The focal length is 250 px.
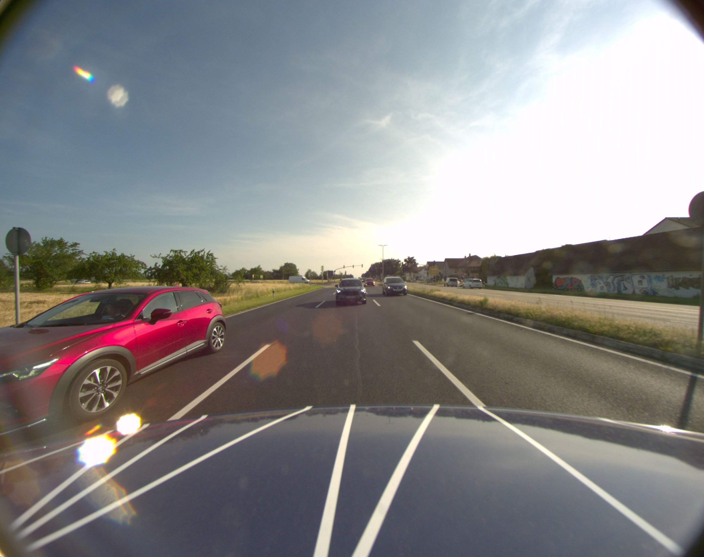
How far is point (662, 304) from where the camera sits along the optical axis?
55.0 ft

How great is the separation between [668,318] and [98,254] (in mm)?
46721

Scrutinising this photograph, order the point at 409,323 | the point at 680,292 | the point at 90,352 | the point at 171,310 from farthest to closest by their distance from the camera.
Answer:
the point at 680,292, the point at 409,323, the point at 171,310, the point at 90,352

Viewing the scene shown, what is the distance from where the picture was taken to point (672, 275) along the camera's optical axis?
22.6 m

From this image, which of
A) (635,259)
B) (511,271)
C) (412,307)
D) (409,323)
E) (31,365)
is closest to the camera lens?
(31,365)

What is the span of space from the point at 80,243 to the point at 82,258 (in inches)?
333

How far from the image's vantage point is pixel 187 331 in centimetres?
452

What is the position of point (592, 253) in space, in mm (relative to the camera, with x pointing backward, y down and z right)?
(-32109, -3627, 31009)

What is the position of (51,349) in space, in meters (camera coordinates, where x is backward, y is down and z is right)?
(-2.90, 0.79, -3.54)

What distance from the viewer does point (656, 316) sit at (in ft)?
34.3

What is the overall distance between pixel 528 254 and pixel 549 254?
5.08m

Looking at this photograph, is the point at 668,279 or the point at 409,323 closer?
the point at 409,323

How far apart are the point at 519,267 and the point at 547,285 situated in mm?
6165

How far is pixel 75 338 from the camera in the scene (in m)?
3.25

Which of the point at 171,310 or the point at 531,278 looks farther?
the point at 531,278

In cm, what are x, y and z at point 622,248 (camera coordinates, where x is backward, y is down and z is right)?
(-2872, -384, 3123)

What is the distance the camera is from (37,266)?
31422 mm

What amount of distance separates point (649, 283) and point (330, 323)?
33560 mm

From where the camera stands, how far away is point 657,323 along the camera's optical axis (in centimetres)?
854

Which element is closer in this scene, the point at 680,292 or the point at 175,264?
the point at 680,292

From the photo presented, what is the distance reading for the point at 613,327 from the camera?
230 inches

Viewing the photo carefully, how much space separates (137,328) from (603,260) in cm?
4218

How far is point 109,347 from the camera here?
315cm
